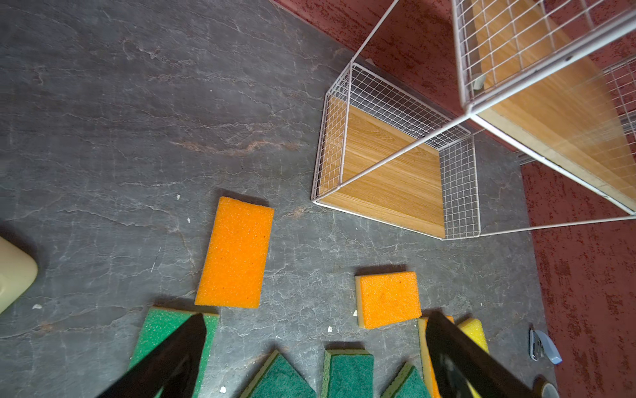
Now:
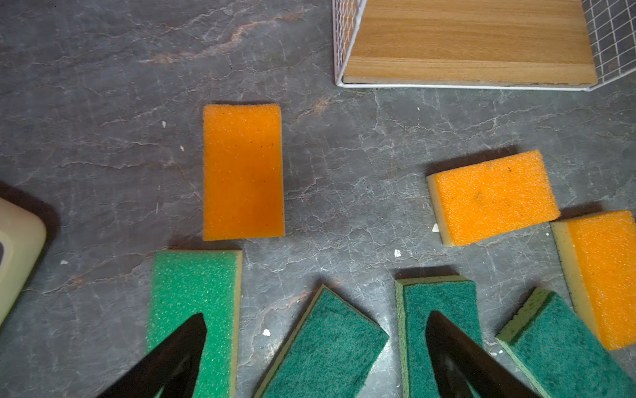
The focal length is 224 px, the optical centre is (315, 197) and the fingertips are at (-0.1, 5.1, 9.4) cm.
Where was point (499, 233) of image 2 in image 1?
[390, 323]
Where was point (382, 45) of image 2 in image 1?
[344, 186]
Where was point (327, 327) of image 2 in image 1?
[276, 385]
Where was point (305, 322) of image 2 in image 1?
[260, 381]
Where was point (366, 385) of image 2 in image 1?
out of view
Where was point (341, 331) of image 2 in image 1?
[286, 389]
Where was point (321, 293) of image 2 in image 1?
[276, 357]
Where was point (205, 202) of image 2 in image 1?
[204, 272]
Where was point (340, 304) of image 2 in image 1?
[288, 367]
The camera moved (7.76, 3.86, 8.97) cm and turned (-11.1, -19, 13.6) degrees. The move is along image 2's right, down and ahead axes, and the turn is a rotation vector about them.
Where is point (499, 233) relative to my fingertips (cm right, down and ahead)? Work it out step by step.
In image 1: (390, 323)
Lens distortion: small, but non-square pixels can throw off triangulation
Depth by eye ~ 21.5 cm
Right of the camera ~ 17.6 cm
Down from the camera ~ 3.2 cm
Offset = (right, down, depth) - fingertips = (17.6, 3.2, 21.5) - (-0.1, 5.1, 9.4) = (17.7, -1.9, 12.1) cm
Would closing now pinch that exact spot? no
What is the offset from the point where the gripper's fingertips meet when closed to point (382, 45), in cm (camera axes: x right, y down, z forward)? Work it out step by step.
In image 1: (344, 186)
Lens distortion: small, but non-square pixels can throw off triangulation
Depth by eye ~ 23.3 cm
Right of the camera ~ 7.0 cm
Down from the camera ~ -14.8 cm
Offset = (right, down, depth) - fingertips = (7.0, -14.8, 23.3) - (-0.1, 5.1, 9.4) = (7.1, -19.9, 13.9) cm
Would closing now pinch that exact spot? no
